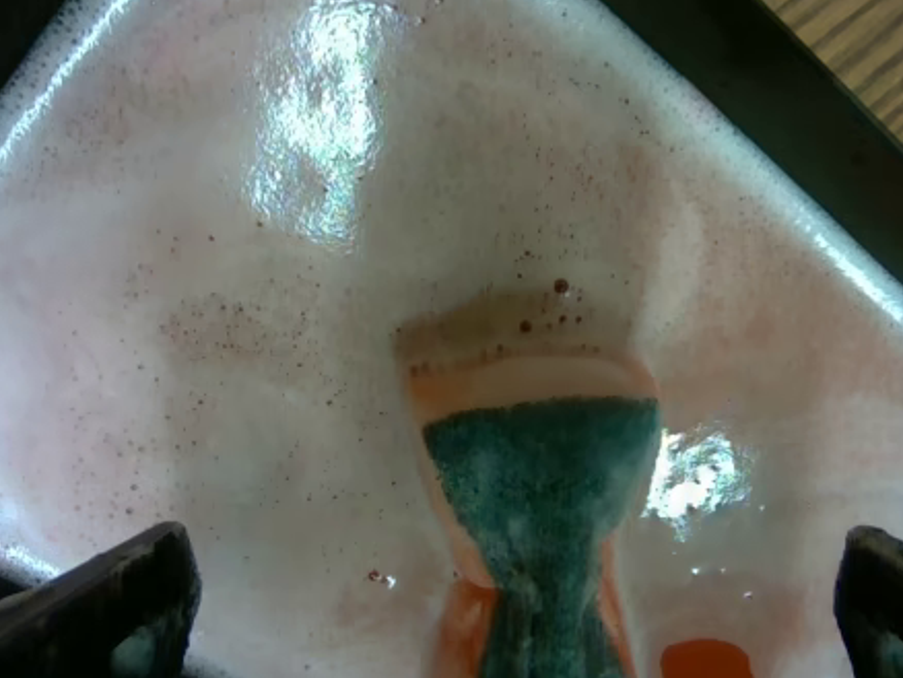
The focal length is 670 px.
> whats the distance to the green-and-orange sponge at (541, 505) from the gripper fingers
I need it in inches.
1.0 inches
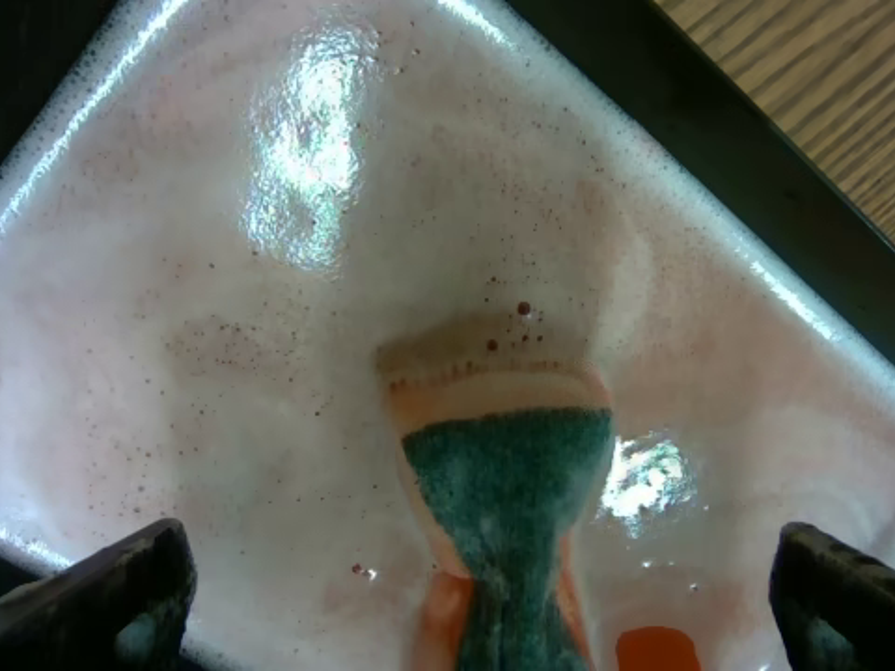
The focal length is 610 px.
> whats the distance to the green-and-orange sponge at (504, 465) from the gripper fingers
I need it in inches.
1.2 inches
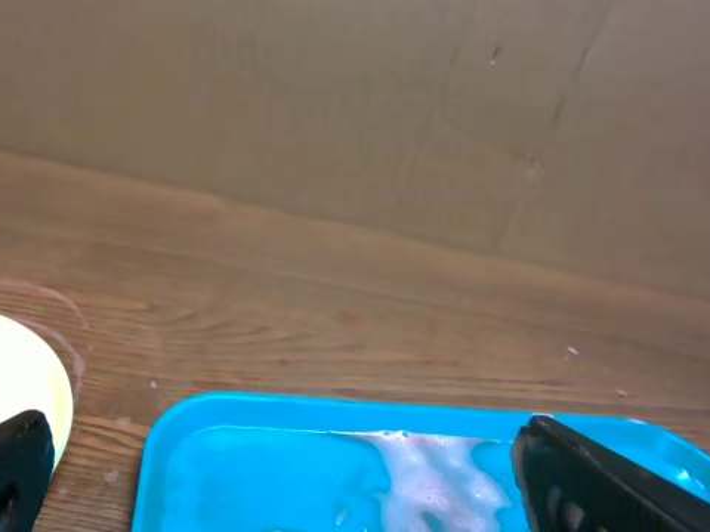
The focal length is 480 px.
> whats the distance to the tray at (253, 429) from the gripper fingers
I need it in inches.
8.6 inches
